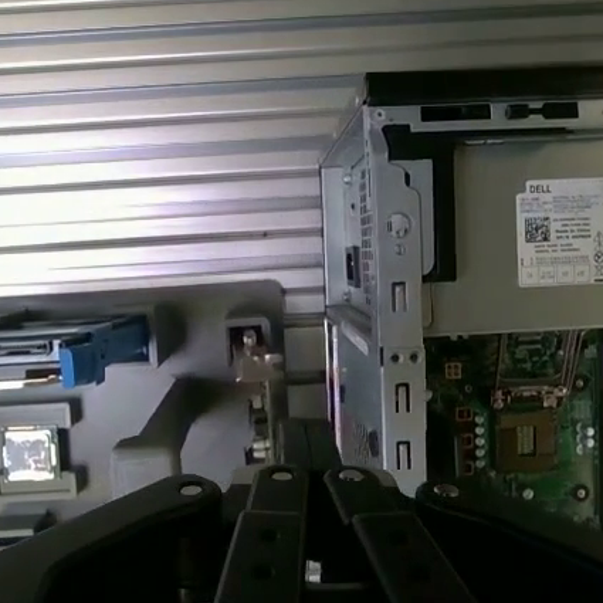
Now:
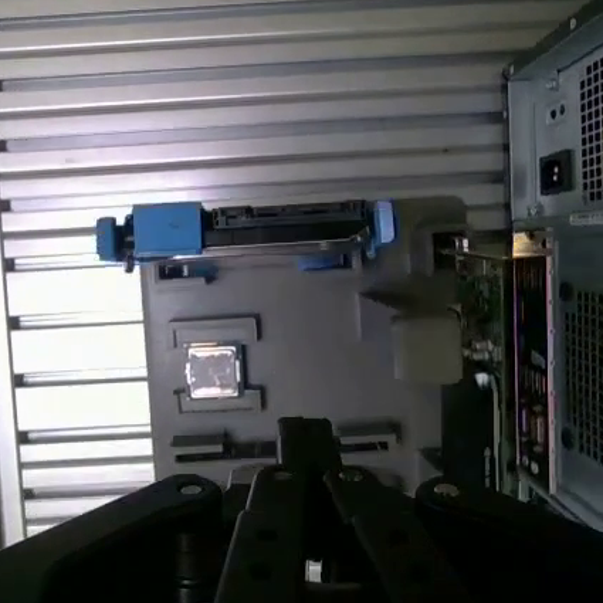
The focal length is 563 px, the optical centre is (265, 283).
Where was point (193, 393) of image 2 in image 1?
[10, 476]
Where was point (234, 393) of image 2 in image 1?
[50, 476]
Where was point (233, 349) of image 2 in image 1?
[48, 433]
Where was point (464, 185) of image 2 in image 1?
[283, 269]
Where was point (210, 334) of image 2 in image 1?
[26, 418]
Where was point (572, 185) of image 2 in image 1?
[359, 283]
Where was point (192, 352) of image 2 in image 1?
[8, 436]
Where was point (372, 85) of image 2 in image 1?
[189, 171]
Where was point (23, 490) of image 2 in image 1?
out of view
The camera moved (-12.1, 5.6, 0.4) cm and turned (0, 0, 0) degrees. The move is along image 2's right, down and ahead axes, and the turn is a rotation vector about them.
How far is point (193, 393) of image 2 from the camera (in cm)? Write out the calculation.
Match in image 1: (10, 476)
Lens distortion: small
Corrected for the turn = (10, 476) rotated by (0, 0, 0) degrees = (10, 476)
Parallax in x = 10 - 193 = -183 px
Pixels from centre = 10 - 265 = -255 px
Depth = (focal length · move right - pixels from centre · move ahead) / parallax = (563 · (-12.1) - (-255) · 0.4) / (-183) = (-6812.3 - (-102)) / (-183) = -6710.3 / (-183) = 36.7 cm
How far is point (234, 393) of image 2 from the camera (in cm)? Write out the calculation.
Match in image 1: (50, 476)
Lens distortion: small
Corrected for the turn = (50, 476) rotated by (0, 0, 0) degrees = (50, 476)
Parallax in x = 50 - 234 = -184 px
Pixels from centre = 50 - 265 = -215 px
Depth = (focal length · move right - pixels from centre · move ahead) / parallax = (563 · (-12.1) - (-215) · 0.4) / (-184) = (-6812.3 - (-86)) / (-184) = -6726.3 / (-184) = 36.6 cm
